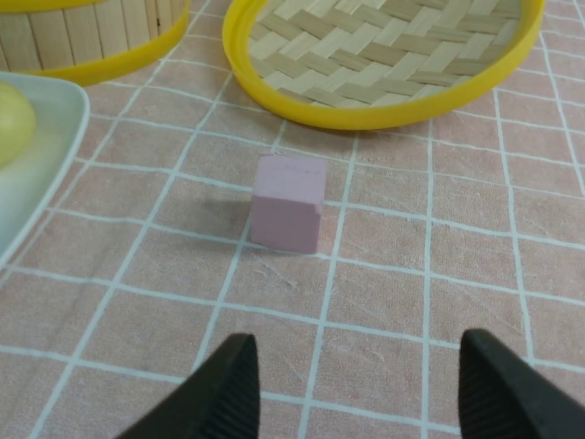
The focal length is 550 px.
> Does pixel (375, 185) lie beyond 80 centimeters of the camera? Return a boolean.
false
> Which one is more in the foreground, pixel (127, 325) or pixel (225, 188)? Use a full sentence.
Comparing pixel (127, 325) and pixel (225, 188), the smaller distance from the camera belongs to pixel (127, 325).
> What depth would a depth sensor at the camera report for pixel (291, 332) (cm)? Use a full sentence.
The image puts pixel (291, 332) at a depth of 24.8 centimeters.
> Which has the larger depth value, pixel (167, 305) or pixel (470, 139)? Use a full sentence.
Of pixel (167, 305) and pixel (470, 139), the one farther from the camera is pixel (470, 139).
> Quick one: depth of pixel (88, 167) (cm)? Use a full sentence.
Pixel (88, 167) has a depth from the camera of 32.0 centimeters.
